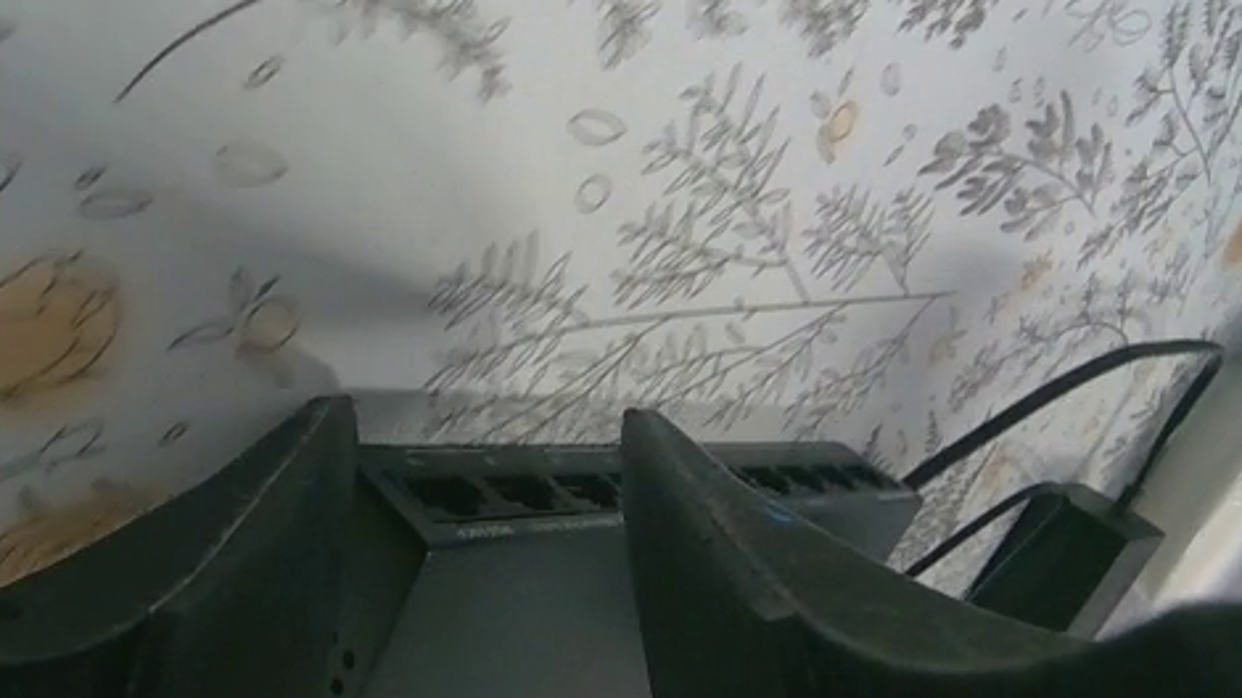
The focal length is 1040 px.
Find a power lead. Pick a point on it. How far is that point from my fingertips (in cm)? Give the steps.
Where the fingertips would meet: at (482, 429), depth ≈ 14.9 cm
Power lead: at (1068, 559), depth ≈ 39.3 cm
Forward = object depth − fingertip depth = 39.3 − 14.9 = 24.4 cm
Right of the fingertips ≈ 22.2 cm
Down from the fingertips ≈ 8.0 cm
Distance = √(forward² + right² + down²) = √(24.4² + 22.2² + 8.0²) = 33.9 cm
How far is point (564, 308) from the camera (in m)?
0.17
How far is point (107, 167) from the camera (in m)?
0.11
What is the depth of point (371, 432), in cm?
15.7
